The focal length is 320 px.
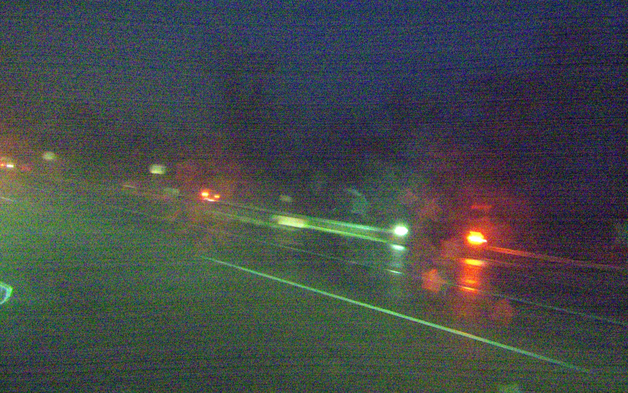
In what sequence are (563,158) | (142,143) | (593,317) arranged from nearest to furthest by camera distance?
(563,158)
(593,317)
(142,143)

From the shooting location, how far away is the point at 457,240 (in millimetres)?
18542

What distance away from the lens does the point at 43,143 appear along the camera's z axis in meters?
29.3

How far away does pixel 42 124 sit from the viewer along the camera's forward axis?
95.2ft

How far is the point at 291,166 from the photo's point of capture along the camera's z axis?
37.4 meters

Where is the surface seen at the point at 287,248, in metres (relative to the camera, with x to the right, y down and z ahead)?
(-0.93, 1.37, 10.75)

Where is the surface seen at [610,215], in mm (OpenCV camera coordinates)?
(25654, 869, 28084)

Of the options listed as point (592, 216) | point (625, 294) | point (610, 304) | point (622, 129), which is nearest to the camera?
point (622, 129)

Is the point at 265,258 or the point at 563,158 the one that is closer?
the point at 563,158

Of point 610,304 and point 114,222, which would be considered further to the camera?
point 114,222

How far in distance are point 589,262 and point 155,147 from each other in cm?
3208

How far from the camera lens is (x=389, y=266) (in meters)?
9.23

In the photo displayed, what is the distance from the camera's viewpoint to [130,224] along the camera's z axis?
35.9 ft

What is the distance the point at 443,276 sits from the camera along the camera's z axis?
28.0ft

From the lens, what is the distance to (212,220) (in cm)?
1756

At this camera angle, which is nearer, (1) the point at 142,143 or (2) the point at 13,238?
(2) the point at 13,238

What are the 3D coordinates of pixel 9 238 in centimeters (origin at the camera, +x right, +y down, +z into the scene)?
(-638, 66, 673)

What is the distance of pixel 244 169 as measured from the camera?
2168 inches

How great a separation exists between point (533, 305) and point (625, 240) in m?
30.6

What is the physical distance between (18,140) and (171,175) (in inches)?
550

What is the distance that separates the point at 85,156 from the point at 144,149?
958 centimetres

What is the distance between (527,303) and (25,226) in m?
12.1

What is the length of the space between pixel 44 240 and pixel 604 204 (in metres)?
38.0
